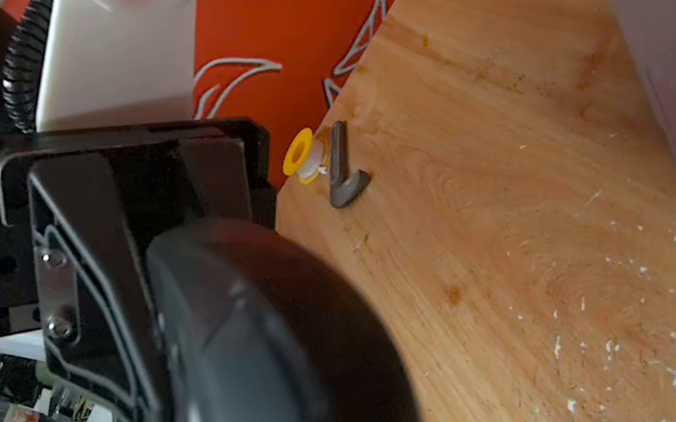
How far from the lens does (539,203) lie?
411 mm

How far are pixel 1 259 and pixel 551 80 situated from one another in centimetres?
39.4

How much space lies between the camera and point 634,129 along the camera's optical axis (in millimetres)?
379

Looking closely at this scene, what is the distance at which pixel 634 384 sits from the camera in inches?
12.56

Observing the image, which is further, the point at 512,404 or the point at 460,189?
the point at 460,189

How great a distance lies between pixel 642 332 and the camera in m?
0.326

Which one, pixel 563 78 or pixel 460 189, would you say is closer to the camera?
pixel 563 78

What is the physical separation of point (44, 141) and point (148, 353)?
0.081 meters

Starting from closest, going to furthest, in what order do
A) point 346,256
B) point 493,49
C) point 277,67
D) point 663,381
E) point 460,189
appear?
point 663,381 < point 460,189 < point 493,49 < point 346,256 < point 277,67

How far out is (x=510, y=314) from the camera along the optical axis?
0.394m

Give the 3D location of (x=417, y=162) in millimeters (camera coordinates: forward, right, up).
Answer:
(538, 64, 41)

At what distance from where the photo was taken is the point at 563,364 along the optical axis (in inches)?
13.88

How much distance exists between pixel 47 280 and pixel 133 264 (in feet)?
0.152

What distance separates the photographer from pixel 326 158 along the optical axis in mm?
676

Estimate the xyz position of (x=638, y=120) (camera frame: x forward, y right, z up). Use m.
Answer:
(0.378, 0.171, 0.050)

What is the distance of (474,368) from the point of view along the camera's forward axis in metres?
0.398

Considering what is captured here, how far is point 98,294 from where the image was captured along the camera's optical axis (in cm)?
13.0

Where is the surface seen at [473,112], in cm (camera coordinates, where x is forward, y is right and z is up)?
(50.3, 10.5, 7.6)

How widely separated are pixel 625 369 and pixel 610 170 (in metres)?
0.113

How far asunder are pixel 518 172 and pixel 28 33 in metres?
0.349

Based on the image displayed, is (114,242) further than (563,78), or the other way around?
(563,78)

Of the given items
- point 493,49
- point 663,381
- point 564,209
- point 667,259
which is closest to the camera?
point 663,381

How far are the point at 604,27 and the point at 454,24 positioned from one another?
0.172 meters
